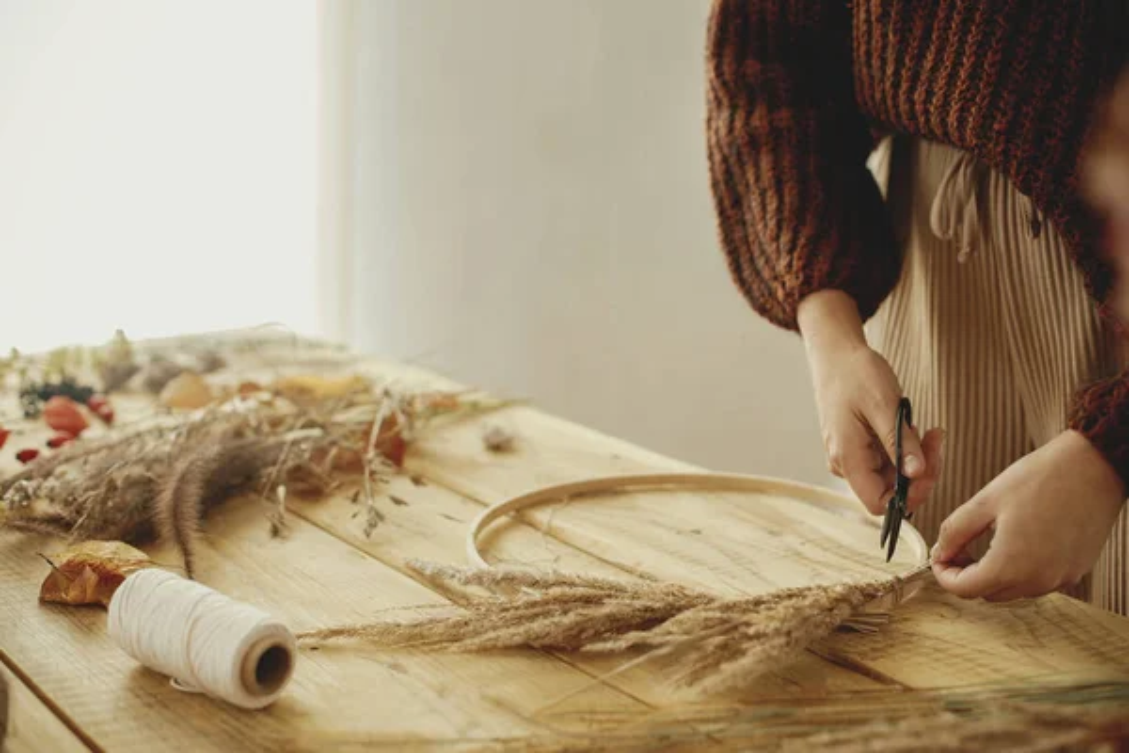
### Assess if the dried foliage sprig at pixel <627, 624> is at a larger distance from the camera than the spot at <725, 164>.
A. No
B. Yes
A

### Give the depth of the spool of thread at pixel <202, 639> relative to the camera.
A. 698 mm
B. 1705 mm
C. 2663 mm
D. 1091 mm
D

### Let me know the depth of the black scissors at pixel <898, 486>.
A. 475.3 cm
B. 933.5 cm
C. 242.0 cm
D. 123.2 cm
D

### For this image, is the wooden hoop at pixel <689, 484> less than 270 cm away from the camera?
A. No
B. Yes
B

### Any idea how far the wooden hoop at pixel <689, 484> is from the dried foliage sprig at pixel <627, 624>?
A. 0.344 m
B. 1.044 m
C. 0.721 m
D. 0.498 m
A

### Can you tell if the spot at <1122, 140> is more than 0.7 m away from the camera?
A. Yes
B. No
A

